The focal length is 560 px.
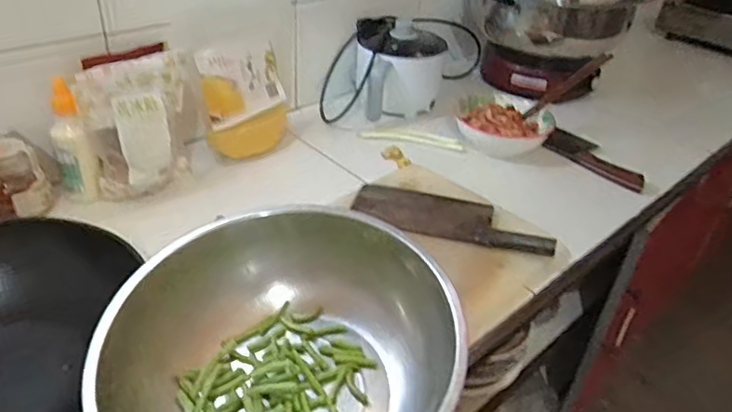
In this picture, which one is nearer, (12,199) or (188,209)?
(12,199)

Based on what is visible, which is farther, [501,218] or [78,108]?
[501,218]

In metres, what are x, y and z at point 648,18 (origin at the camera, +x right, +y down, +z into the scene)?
(0.941, -0.627, 1.823)

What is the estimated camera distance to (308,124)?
41.26 inches

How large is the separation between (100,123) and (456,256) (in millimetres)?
495

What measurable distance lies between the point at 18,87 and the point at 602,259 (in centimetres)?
99.5

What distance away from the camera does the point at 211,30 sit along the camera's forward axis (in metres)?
0.803

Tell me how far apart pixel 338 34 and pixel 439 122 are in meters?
0.268

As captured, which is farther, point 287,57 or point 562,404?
point 562,404

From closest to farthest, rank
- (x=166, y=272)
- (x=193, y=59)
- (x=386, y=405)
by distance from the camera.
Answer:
(x=386, y=405) < (x=166, y=272) < (x=193, y=59)

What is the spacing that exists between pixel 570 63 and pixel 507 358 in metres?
0.607

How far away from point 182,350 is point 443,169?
56.9 centimetres

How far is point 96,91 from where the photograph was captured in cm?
70.4

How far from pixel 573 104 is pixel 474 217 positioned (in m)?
0.609

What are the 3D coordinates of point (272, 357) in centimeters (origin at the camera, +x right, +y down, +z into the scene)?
(-9.4, 15.2, 57.3)

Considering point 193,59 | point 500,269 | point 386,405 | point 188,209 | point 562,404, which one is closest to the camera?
point 386,405

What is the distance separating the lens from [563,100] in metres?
1.222

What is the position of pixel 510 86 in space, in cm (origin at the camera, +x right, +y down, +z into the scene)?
(30.8, -25.6, 117.9)

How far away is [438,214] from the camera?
0.781m

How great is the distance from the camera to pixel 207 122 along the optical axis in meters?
0.843

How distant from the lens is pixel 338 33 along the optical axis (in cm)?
106.6

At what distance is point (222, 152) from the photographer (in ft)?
2.834

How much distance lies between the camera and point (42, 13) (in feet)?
2.366
